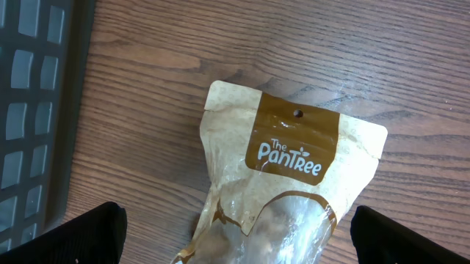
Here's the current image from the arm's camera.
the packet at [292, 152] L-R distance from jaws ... Right 0.04 metres.
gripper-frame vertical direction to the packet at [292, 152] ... Down.
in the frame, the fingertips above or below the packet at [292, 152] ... Below.
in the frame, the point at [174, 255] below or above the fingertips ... Below.
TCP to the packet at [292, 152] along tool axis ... 0.09 metres.
